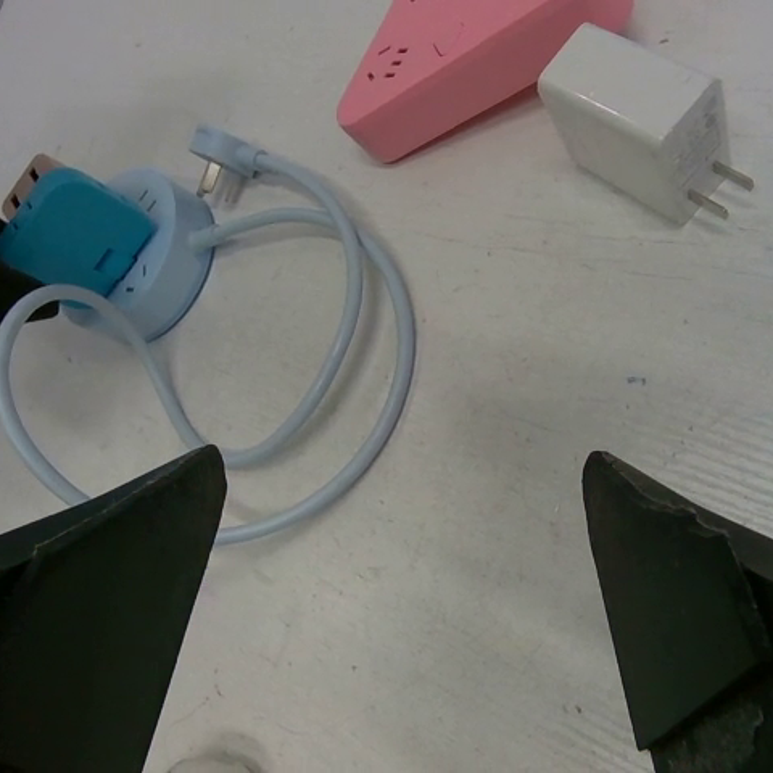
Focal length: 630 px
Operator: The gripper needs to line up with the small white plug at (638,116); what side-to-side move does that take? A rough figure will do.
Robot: 0.07 meters to the right, more or less.
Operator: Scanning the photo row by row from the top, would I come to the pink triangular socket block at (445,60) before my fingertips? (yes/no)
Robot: Yes.
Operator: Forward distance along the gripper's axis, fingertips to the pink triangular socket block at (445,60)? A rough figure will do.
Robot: 0.19 meters more.
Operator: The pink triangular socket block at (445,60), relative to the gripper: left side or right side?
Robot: Should be right.
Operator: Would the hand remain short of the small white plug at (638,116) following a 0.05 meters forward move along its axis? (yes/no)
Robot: Yes.
